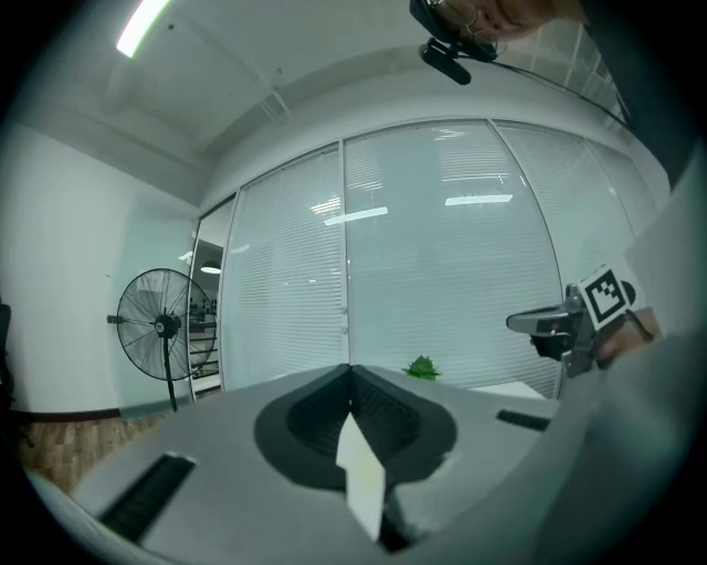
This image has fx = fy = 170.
What's the depth to the spot at (284, 281)? I need it in m.

0.953 metres

How far into the scene is the spot at (312, 187), counting from the camera? I need it in m.

1.021 metres

Depth reading at the spot at (388, 256)? I need it in m.

0.780 metres

What's the camera's distance to the spot at (468, 212)? I need it in m.

0.688 metres

What's the range from the camera to the spot at (328, 343)? I need it in m.

0.800 metres

What is the direct line distance between the spot at (388, 256) and the spot at (312, 187)? I need it in m.

0.729 metres

Which is nearer to the camera, would you say: the spot at (285, 178) or the spot at (369, 160)?

The spot at (369, 160)

